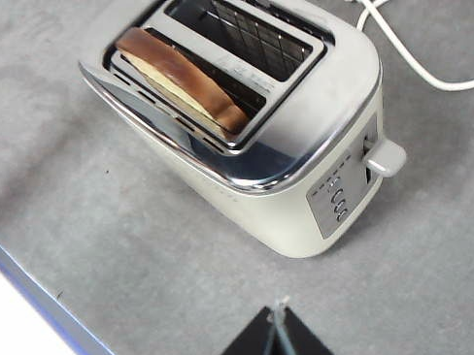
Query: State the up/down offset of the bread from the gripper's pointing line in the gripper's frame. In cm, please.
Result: 6.6 cm up
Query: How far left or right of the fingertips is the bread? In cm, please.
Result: 7.2 cm left
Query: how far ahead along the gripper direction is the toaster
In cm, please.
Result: 17.1 cm
